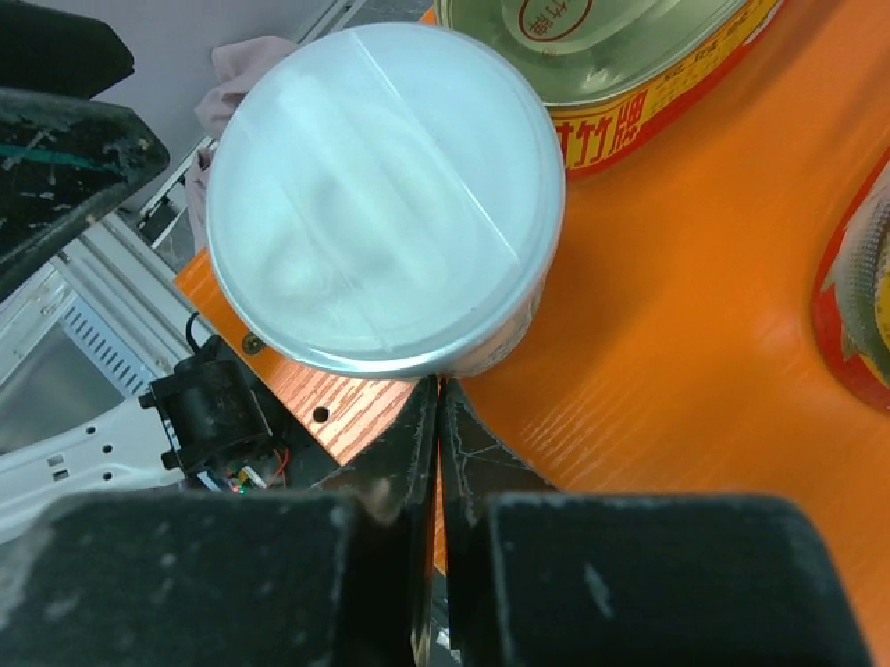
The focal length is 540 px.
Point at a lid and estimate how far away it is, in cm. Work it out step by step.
Position in the image: (387, 181)
Edges: (207, 200), (562, 200)
Apparent span = 562 - 207 = 355 px
Physical span ≈ 6.6 cm
Depth = focal length · physical span / apparent span = 540 · 6.6 / 355 = 10.0 cm
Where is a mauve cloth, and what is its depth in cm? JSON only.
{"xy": [242, 63], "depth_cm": 57.2}
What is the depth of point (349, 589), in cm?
3.1
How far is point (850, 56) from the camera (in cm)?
15.4
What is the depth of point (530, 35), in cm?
12.7
